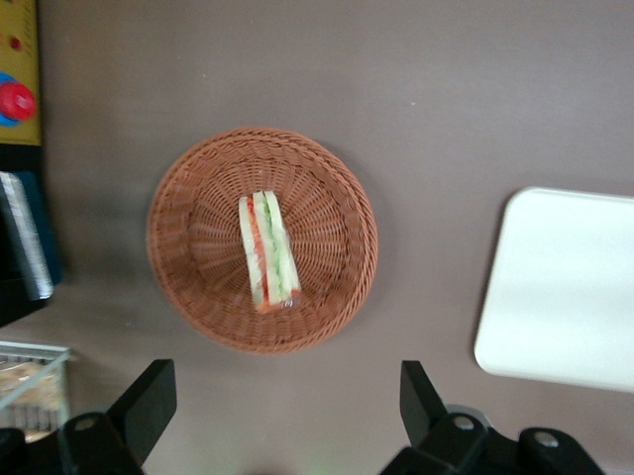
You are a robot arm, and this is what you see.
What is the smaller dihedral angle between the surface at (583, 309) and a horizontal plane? roughly 0 degrees
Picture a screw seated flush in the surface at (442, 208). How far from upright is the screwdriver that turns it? roughly 0 degrees
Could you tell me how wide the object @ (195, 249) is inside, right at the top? roughly 27.2 cm
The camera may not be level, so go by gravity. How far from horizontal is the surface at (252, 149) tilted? roughly 57 degrees
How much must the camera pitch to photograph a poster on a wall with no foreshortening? roughly 76 degrees
